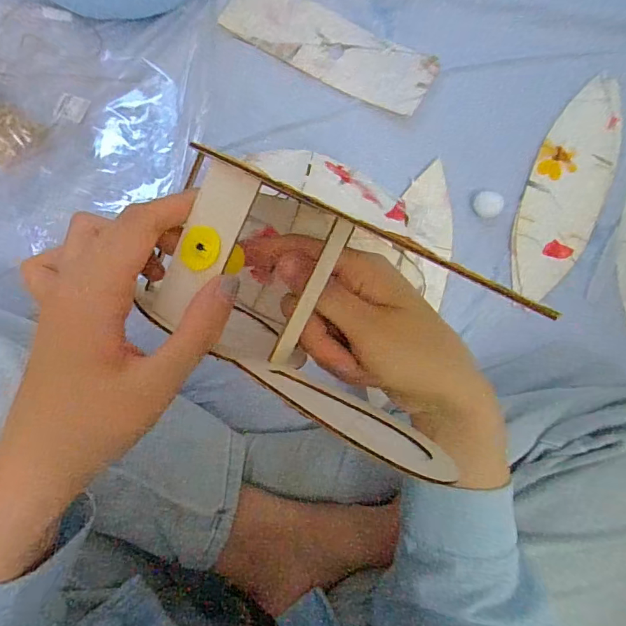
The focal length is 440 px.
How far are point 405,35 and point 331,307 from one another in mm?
438

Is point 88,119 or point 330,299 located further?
point 88,119

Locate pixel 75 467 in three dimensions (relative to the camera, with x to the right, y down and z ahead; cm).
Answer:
(-10.9, 7.1, 19.5)

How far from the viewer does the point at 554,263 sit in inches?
19.13

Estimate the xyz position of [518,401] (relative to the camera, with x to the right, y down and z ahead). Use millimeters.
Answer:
(198, 86, 437)

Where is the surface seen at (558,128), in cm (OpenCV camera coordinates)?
(27.5, -20.7, 50.1)

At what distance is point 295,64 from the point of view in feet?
1.65

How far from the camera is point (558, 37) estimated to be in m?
0.52

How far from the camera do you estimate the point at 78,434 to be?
0.634 feet

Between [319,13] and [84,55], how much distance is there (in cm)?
27.9

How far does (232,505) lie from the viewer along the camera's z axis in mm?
399

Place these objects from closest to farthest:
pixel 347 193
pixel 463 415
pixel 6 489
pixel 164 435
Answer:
pixel 6 489 → pixel 463 415 → pixel 347 193 → pixel 164 435

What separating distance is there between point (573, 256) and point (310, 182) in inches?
13.43

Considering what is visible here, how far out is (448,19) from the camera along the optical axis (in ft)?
1.73

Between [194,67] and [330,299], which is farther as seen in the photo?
[194,67]

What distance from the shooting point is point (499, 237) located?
1.602 feet

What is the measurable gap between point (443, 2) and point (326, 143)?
0.769 feet

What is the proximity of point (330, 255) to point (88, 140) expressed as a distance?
401 millimetres

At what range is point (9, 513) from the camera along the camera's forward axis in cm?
19.3

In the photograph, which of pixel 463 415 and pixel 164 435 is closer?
pixel 463 415

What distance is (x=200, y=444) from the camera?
0.40 metres

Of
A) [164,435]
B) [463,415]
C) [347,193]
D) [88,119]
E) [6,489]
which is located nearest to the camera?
[6,489]

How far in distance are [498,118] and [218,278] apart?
17.29 inches
